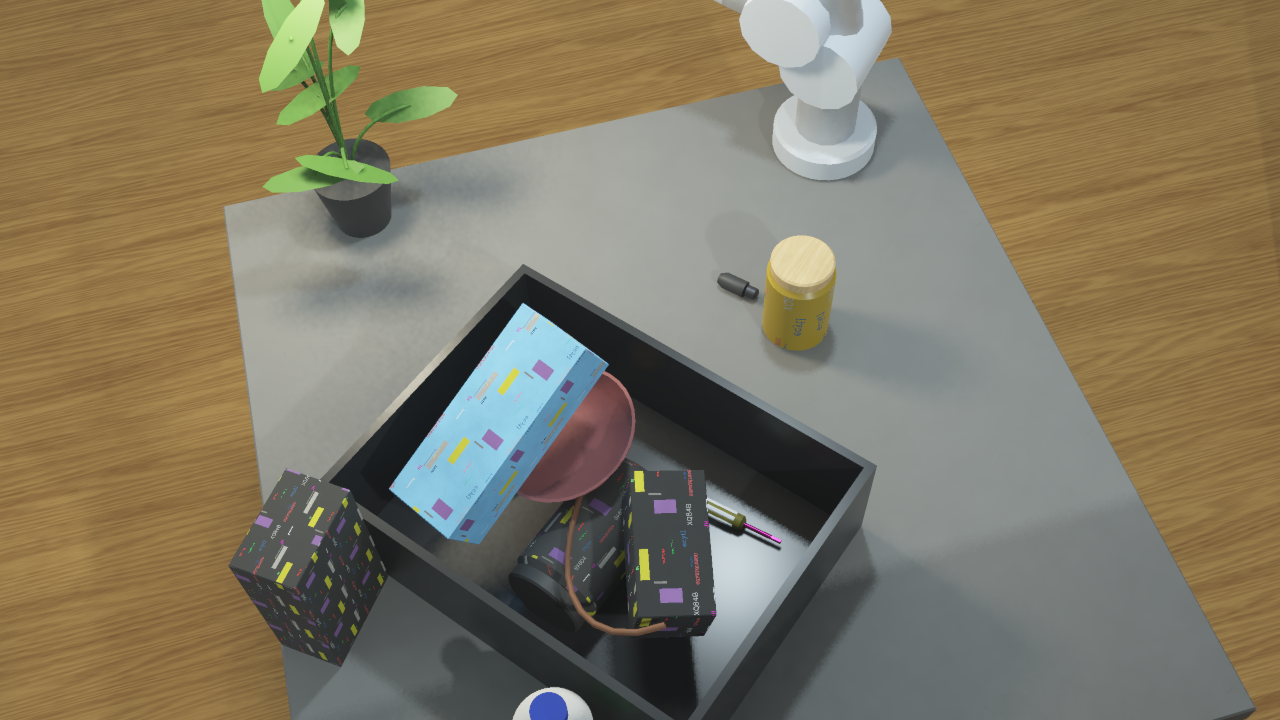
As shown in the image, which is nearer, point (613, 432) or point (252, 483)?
point (613, 432)

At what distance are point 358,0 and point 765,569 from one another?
67.8 centimetres

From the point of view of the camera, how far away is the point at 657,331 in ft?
4.604

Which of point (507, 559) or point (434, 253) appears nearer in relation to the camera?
point (507, 559)

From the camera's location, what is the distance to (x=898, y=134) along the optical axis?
1549 mm

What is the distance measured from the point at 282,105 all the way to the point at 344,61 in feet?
0.503

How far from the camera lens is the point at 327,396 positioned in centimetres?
136.9

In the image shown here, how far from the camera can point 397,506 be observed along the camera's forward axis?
4.242 feet

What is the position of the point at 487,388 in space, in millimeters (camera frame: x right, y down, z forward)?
(-132, 25, 1145)

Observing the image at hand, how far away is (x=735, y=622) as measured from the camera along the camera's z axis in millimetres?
1218

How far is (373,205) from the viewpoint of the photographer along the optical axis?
143.6cm

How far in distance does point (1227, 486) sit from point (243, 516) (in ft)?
4.883

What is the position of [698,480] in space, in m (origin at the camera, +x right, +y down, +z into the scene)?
(0.050, 0.103, 1.131)

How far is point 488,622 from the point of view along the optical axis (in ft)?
3.781

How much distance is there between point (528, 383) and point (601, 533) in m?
0.154

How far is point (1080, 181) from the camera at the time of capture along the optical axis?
2328 millimetres

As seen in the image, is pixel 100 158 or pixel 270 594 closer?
pixel 270 594
